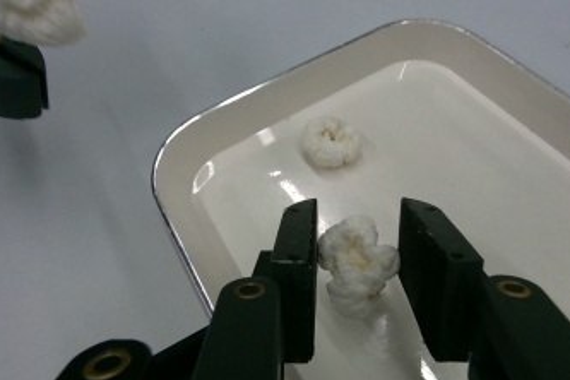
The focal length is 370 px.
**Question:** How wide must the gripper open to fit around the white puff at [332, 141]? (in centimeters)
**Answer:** Probably around 2.2 cm.

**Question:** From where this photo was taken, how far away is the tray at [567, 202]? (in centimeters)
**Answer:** Depth: 13.6 cm.

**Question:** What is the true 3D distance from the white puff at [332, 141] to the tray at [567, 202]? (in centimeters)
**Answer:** Estimated: 9.0 cm.

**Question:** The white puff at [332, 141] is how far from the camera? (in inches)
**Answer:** Its depth is about 5.7 in.

